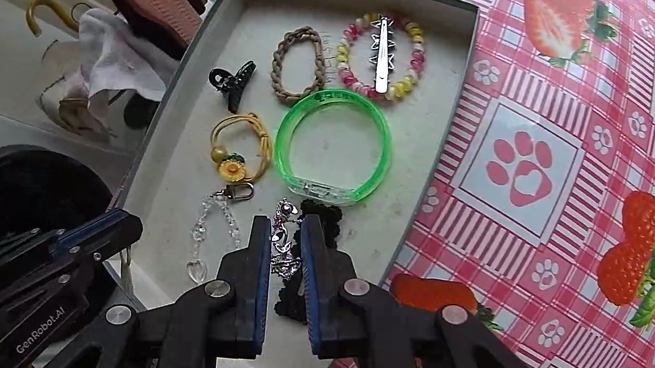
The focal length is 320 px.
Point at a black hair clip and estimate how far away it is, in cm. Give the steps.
Position in the image: (229, 84)
Endpoints: (209, 73), (244, 87)
Size in pixels = √((244 − 209)² + (87 − 73)²) = 38 px
Actual size ≈ 3.1 cm
Depth = focal length × actual size ÷ size in pixels = 320 × 3.1 ÷ 38 = 26.1 cm
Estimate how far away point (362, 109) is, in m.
0.210
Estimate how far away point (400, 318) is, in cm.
6.5
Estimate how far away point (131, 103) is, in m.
0.754
